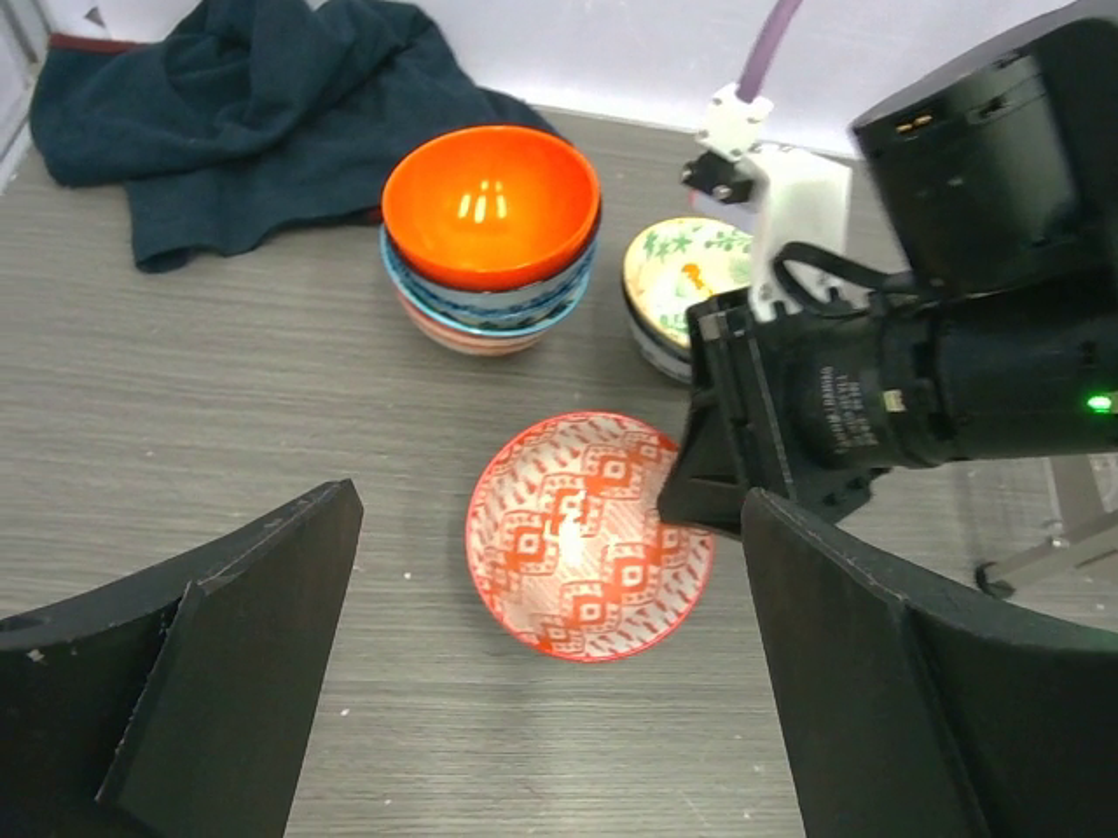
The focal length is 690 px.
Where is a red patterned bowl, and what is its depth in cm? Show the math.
Position in the image: (580, 568)
Edge pixels: (539, 425), (629, 654)
Apparent size = √((629 − 539)² + (654 − 425)²) = 246 px
Physical size ≈ 12.3 cm
Depth = focal length × physical size / apparent size = 690 × 12.3 / 246 = 34.5 cm
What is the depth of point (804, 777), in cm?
11.3
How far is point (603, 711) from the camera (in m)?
0.349
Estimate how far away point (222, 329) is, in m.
0.424
